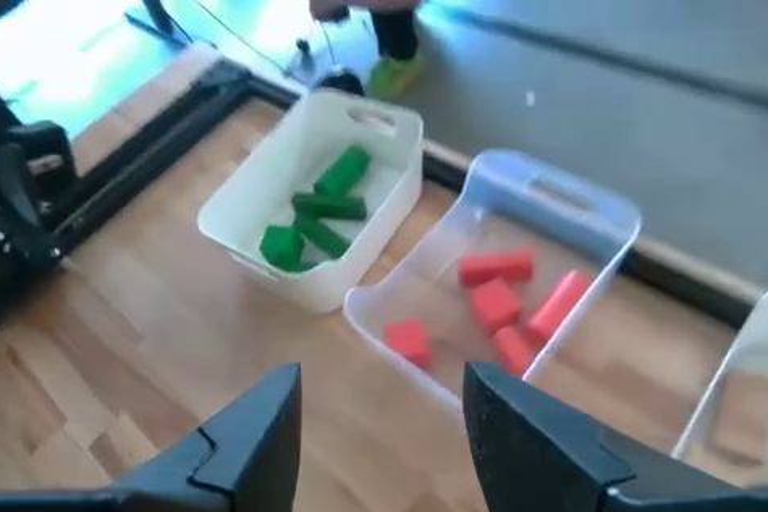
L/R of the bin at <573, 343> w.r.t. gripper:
right
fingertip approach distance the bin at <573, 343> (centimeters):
28.1
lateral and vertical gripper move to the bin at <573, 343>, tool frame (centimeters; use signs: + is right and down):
17.7, 12.9
